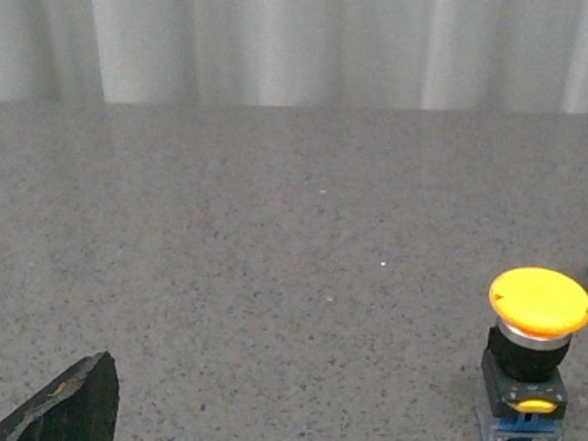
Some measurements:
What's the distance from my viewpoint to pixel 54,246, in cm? 43.7cm
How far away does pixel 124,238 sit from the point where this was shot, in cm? 44.7cm
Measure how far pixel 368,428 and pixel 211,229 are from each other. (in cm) 20.1cm
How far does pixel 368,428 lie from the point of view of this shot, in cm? 29.5cm
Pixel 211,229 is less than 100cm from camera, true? Yes
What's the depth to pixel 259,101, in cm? 67.6cm
